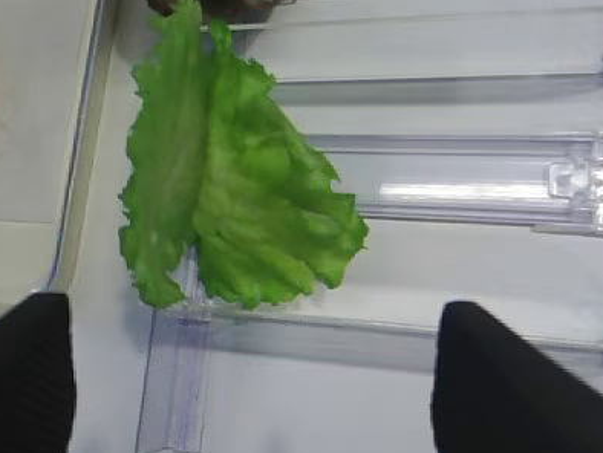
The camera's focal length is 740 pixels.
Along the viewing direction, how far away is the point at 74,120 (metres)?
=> 0.352 metres
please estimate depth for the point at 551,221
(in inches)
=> 11.4 inches
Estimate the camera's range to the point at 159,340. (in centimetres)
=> 32.3 centimetres
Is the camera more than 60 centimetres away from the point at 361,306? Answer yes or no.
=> no
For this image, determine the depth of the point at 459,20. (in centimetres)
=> 31.5 centimetres
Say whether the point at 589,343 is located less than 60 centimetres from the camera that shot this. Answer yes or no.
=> yes
